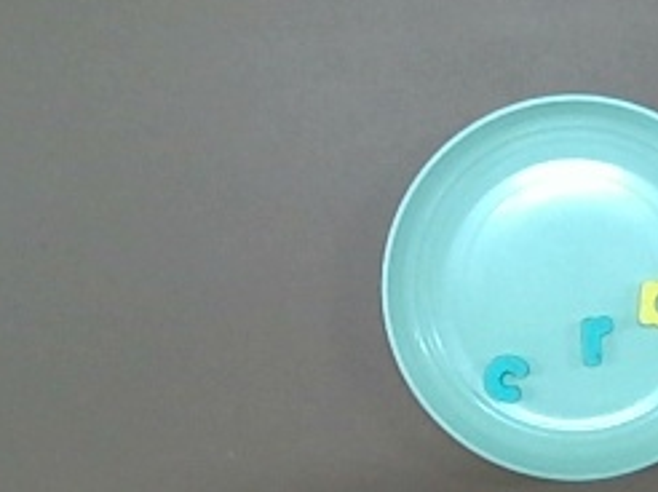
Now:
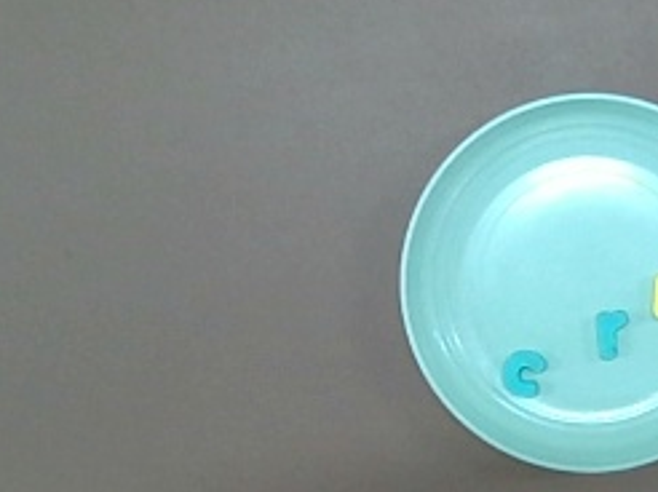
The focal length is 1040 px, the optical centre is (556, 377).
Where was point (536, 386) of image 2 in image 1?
[518, 391]
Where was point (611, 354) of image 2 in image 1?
[595, 360]
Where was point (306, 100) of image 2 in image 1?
[291, 95]
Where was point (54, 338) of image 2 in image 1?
[28, 331]
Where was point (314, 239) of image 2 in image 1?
[296, 236]
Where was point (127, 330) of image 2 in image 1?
[102, 324]
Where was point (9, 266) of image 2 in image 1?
out of view
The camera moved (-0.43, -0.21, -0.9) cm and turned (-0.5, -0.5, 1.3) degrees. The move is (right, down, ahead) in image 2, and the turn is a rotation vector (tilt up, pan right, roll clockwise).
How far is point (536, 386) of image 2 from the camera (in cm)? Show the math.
Match in image 1: (518, 391)
Lens distortion: small
Without the rotation = (518, 391) rotated by (0.5, 0.5, -1.3) degrees = (527, 383)
Shift in x = 527 - 536 = -9 px, too small to triangulate
Depth by eye ≈ 56.3 cm
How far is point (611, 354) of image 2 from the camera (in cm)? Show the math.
Match in image 1: (595, 360)
Lens distortion: small
Without the rotation = (595, 360) rotated by (0.5, 0.5, -1.3) degrees = (604, 350)
Shift in x = 604 - 611 = -7 px, too small to triangulate
Depth by eye ≈ 56.1 cm
